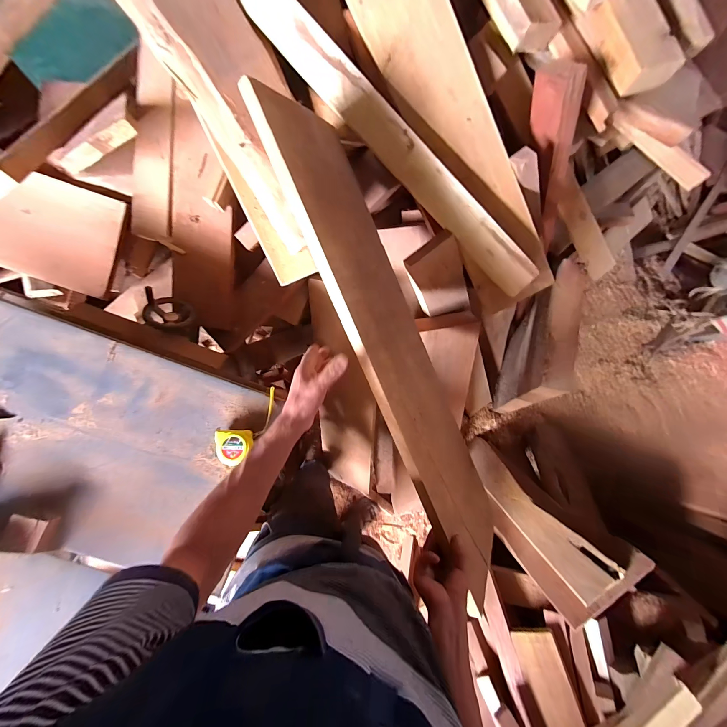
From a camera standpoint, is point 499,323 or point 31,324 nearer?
point 31,324

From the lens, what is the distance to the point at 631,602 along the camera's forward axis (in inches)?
37.04

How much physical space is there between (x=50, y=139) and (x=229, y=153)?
546 millimetres

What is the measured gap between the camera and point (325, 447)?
1201 millimetres

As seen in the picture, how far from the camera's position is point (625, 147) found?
37.29 inches

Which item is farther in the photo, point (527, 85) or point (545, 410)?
point (545, 410)

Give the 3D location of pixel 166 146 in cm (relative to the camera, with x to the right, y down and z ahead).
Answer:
(-49.0, -54.3, 76.4)

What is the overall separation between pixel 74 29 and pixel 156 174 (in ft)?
4.559

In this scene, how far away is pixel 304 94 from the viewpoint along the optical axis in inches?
27.35

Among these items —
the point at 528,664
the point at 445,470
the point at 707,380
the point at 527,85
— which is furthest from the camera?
the point at 707,380

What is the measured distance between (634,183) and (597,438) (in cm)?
100.7

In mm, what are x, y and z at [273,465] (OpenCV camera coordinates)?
(-131, 149, 449)

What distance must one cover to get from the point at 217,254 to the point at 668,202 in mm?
2117

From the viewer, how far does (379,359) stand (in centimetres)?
54.8

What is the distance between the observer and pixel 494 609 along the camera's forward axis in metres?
0.982

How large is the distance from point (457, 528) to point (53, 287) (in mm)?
1355

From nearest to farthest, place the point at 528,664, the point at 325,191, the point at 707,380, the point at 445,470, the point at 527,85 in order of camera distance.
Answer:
the point at 325,191, the point at 445,470, the point at 527,85, the point at 528,664, the point at 707,380

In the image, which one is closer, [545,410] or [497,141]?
[497,141]

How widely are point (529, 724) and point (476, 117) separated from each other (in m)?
1.587

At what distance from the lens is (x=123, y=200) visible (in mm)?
915

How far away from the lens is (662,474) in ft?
3.883

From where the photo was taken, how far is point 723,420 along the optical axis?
3.637 ft

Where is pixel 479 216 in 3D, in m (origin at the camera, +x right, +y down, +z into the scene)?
(0.260, -0.329, 0.686)
